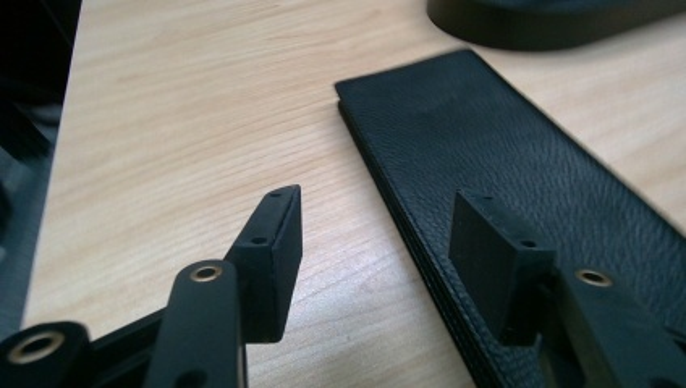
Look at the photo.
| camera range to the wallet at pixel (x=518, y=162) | 16.3cm |
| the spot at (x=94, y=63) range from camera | 27.5cm |
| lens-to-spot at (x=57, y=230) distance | 17.5cm |
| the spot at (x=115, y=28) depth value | 31.1cm |
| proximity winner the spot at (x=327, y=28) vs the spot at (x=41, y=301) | the spot at (x=41, y=301) |
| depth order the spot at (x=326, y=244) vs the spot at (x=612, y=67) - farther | the spot at (x=612, y=67) |
